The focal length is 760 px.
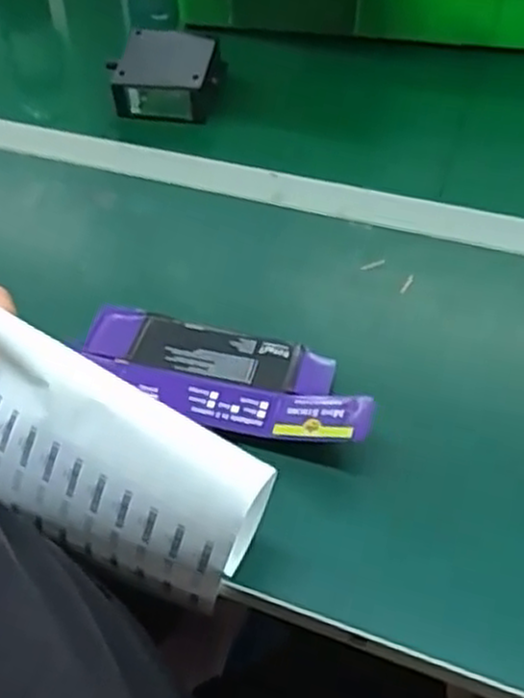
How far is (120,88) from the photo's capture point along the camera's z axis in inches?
26.41

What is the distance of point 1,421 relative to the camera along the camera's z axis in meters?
0.411

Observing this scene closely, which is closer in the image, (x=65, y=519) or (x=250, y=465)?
(x=250, y=465)

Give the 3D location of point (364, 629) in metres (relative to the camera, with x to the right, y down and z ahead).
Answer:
(0.049, 0.137, 0.395)

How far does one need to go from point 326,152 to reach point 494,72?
0.206 metres

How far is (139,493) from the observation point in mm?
382

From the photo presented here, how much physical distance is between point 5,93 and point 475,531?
939 mm

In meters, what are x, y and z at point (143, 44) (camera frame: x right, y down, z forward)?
(-0.109, -0.281, 0.680)

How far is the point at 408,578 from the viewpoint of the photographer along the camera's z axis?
41.6cm

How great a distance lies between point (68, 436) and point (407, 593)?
0.625 ft

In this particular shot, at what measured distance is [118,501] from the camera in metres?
0.389

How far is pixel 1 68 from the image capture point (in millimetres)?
1051

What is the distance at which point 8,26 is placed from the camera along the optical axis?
99.6 centimetres

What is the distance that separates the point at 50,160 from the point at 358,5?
336mm

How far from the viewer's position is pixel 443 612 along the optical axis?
404mm

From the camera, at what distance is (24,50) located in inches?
40.16

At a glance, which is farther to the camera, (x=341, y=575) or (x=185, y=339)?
(x=185, y=339)

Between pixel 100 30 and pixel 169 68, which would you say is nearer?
pixel 169 68

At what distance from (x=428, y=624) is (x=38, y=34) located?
909mm

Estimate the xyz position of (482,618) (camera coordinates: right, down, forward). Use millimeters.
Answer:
(107, 132, 402)

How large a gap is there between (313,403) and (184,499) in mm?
116

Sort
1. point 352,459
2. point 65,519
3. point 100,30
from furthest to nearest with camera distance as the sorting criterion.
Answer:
point 100,30 > point 352,459 > point 65,519

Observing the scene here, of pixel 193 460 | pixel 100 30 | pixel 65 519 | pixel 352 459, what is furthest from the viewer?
pixel 100 30
